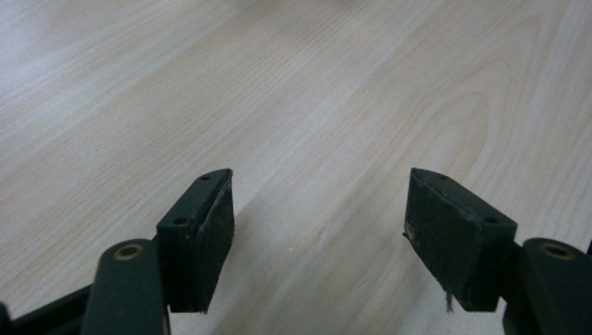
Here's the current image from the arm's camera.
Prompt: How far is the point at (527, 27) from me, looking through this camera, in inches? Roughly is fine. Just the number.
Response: 7

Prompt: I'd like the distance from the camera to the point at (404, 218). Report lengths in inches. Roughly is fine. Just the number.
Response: 5

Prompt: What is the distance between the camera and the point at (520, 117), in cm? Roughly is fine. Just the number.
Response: 14

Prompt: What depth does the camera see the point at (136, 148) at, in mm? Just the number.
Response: 126

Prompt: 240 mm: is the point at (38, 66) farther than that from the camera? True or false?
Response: false

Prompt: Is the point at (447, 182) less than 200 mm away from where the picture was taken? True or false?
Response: true

